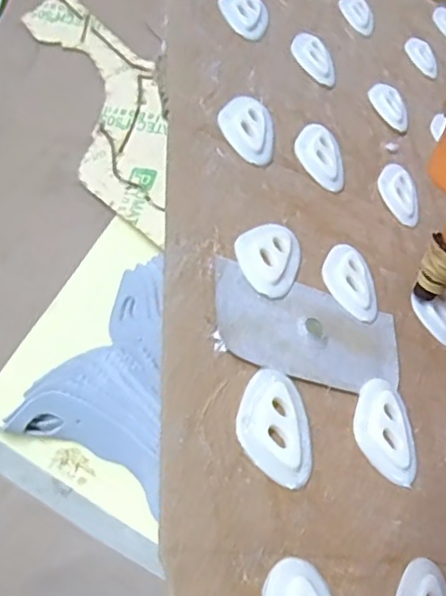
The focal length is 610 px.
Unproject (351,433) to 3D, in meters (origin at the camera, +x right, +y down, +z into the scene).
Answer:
(0.030, 0.031, 0.137)

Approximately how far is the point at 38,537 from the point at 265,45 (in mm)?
234

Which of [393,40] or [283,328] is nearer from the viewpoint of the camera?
[283,328]

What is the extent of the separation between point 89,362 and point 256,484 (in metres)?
0.20

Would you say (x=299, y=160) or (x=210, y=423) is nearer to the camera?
(x=210, y=423)

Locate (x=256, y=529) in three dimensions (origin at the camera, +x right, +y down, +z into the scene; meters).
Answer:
(0.006, 0.044, 0.114)

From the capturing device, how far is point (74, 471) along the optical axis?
0.999 feet

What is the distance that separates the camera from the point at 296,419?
0.13m

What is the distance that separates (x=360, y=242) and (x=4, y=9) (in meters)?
0.34

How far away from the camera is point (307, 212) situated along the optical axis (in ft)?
0.59

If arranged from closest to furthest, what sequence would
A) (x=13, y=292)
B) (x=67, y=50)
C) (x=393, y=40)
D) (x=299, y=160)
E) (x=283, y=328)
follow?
(x=283, y=328)
(x=299, y=160)
(x=393, y=40)
(x=13, y=292)
(x=67, y=50)

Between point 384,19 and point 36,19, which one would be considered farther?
point 36,19

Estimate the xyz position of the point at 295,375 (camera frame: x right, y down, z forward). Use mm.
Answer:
(17, 18, 139)

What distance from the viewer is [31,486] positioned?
0.996ft

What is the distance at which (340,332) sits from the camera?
0.509ft

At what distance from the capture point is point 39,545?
0.29 m

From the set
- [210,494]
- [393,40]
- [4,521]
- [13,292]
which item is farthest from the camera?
[13,292]

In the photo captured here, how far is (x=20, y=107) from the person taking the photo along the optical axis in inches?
15.78

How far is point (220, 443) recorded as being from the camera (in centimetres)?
12.2

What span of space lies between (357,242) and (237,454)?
0.09m

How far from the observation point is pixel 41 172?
38.0cm

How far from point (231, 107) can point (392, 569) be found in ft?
0.44
